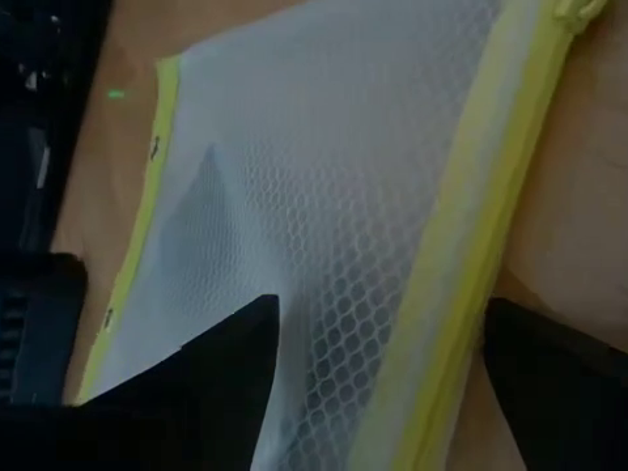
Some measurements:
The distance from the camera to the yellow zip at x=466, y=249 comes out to 3.8 in.
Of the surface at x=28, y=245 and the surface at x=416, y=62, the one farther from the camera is the surface at x=28, y=245.
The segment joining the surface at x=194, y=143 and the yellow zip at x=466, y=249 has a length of 6.3 in.
